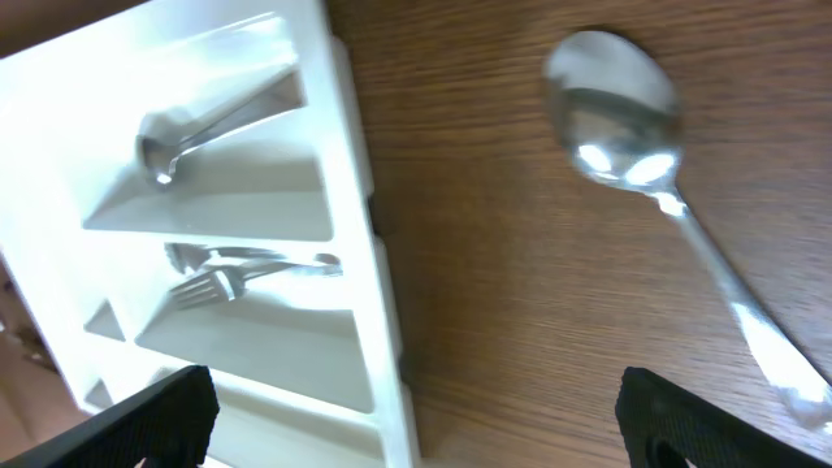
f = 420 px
In image space, the end effector points at the utensil near column 273, row 99 after moving up.
The spoon near column 611, row 92 sits 13.1 cm from the gripper's fingertips.
Seen from the wrist camera, the utensil near column 273, row 99 is offset from the fingertips by 7.9 cm to the left.
The image puts the utensil near column 273, row 99 at a depth of 23.6 cm.
